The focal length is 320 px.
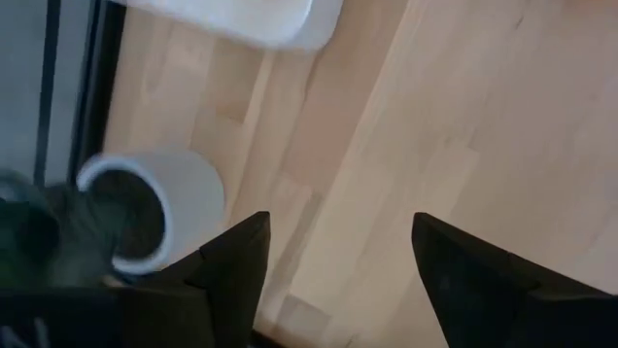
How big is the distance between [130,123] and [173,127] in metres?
0.05

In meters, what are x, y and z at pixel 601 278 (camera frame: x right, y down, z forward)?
(0.212, 0.076, 0.223)

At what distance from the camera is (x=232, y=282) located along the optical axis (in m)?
0.07

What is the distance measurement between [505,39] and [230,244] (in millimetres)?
237

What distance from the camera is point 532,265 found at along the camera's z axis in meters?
0.07

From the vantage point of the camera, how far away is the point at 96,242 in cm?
19.6

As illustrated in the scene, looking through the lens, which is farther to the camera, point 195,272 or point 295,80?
point 295,80

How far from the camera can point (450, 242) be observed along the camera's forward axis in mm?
80

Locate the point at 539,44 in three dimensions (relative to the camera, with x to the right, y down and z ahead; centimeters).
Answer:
(15.8, -8.9, 21.2)

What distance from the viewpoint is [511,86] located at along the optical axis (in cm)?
22.1

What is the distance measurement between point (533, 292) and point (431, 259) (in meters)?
0.03

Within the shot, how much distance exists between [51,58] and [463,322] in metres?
0.42

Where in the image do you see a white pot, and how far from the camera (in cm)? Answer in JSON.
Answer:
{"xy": [154, 209], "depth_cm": 24.1}

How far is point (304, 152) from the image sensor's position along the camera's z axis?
0.895 ft

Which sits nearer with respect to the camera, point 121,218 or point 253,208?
point 121,218

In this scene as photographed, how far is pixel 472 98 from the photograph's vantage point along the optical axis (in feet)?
0.75

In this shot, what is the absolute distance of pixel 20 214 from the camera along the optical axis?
6.37 inches

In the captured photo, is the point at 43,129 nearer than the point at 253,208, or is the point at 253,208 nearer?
the point at 253,208
